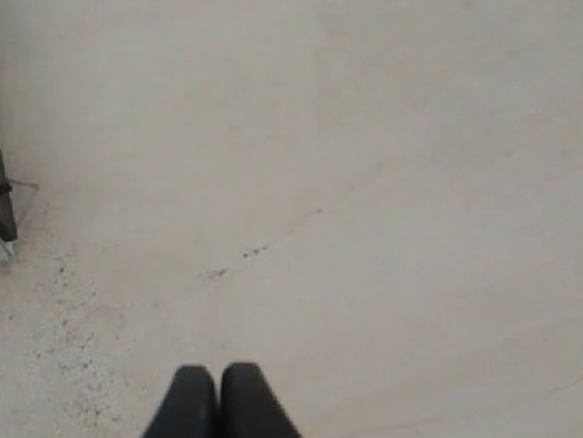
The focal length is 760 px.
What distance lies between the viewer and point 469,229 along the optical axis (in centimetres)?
27.4

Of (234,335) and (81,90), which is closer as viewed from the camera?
(234,335)

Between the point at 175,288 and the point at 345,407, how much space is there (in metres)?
0.07

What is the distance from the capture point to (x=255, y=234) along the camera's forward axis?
283mm

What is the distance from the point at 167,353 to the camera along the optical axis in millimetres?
260

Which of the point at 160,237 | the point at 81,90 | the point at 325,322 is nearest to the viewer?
the point at 325,322

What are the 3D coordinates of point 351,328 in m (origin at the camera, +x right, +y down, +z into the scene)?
(0.020, 0.037, 0.258)

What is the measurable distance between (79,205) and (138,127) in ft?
0.14

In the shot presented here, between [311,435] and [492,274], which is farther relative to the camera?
[492,274]

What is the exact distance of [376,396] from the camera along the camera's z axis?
0.24m

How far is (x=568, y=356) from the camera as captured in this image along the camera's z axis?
0.25 metres

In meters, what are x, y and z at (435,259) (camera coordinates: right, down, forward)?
(0.049, 0.014, 0.269)

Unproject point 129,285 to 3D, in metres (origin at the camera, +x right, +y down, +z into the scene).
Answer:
(-0.060, 0.025, 0.277)

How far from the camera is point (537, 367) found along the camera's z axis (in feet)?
0.80

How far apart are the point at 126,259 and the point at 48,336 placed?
0.04 metres

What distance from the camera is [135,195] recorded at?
0.982 feet

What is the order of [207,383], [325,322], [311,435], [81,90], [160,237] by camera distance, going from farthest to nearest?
1. [81,90]
2. [160,237]
3. [325,322]
4. [311,435]
5. [207,383]

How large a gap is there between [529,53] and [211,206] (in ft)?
0.46

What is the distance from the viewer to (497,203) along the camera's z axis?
27.8cm

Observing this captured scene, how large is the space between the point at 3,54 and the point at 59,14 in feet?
0.11

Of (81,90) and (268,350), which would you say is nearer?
(268,350)

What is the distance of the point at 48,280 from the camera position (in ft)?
0.92

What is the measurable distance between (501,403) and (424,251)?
0.188 feet
